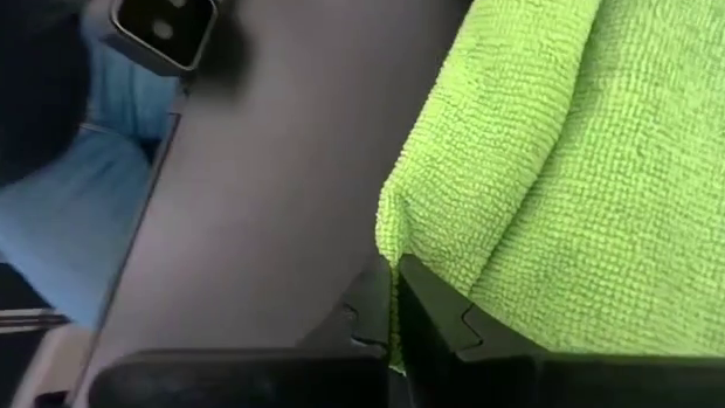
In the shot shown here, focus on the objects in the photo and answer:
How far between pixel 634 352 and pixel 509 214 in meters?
0.046

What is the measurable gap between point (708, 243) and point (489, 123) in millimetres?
64

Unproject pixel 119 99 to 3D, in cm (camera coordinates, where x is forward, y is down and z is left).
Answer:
(63.8, -17.7, 41.4)

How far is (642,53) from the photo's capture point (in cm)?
10.7

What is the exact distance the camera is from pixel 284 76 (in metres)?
0.179

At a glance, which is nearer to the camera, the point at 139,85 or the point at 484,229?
the point at 484,229

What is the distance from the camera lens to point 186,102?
0.680 ft

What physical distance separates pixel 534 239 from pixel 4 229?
0.729 m

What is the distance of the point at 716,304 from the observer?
95 mm

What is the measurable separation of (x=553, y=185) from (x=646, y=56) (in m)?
0.045

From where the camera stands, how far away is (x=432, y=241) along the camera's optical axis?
10.7 cm

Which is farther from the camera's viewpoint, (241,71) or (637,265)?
(241,71)

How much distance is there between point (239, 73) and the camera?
0.636 ft

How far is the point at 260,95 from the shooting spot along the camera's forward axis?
183mm

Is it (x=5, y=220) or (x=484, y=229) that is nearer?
(x=484, y=229)

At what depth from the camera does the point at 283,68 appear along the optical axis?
7.12 inches

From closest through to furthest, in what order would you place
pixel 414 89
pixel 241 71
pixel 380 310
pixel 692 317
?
pixel 380 310 < pixel 692 317 < pixel 414 89 < pixel 241 71

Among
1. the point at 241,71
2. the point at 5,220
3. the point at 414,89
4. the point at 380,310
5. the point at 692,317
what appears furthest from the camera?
the point at 5,220

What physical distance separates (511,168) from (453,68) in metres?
0.037

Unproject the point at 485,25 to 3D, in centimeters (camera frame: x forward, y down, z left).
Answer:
(11.6, -5.5, -3.8)

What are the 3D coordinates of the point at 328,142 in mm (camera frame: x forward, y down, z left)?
(159, -26, 15)

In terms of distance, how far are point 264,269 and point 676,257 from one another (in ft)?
0.450

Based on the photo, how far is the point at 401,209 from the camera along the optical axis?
4.23 inches
